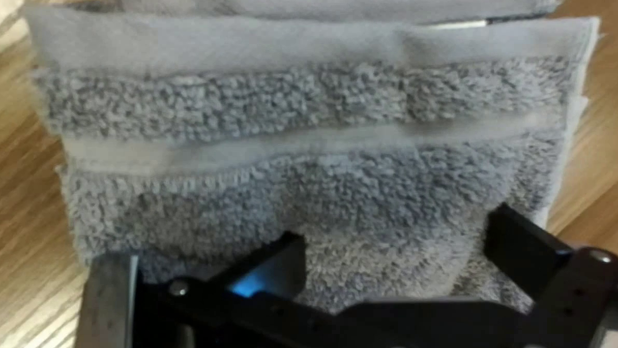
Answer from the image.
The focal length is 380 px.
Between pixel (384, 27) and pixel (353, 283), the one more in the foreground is pixel (384, 27).
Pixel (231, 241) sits 0.128 m from the camera.
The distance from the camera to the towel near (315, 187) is 0.128 m.
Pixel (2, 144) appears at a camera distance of 0.112 m.
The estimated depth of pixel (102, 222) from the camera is 0.118 m.
